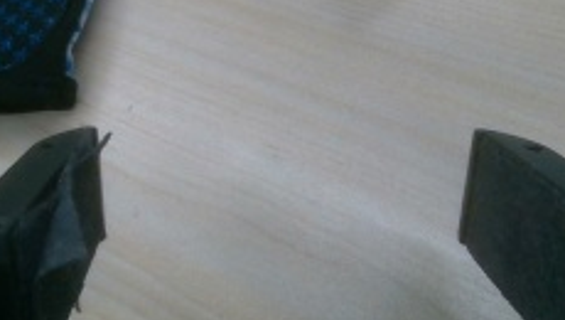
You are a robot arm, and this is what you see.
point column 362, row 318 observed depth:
4.9 inches
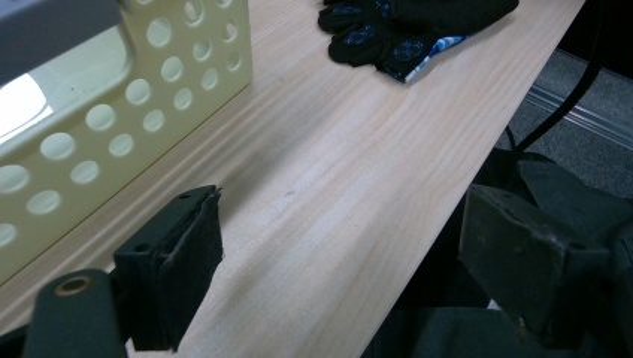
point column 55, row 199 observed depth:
4.3 inches
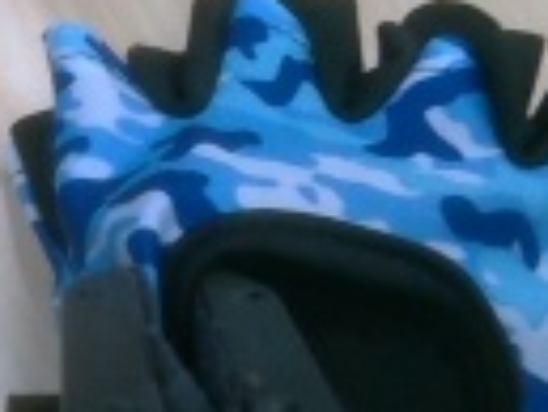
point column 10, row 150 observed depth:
6.3 inches
